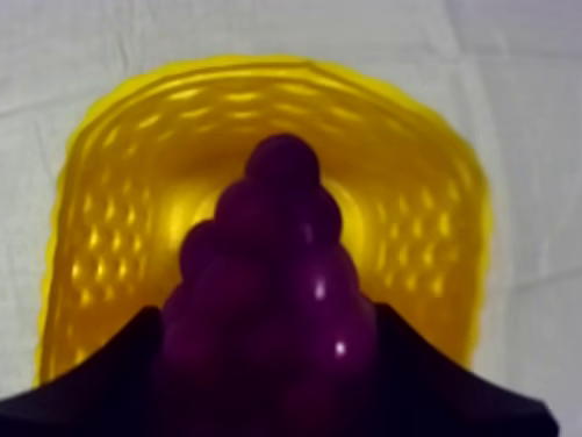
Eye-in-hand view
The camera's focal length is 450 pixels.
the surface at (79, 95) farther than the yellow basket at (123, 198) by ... 53mm
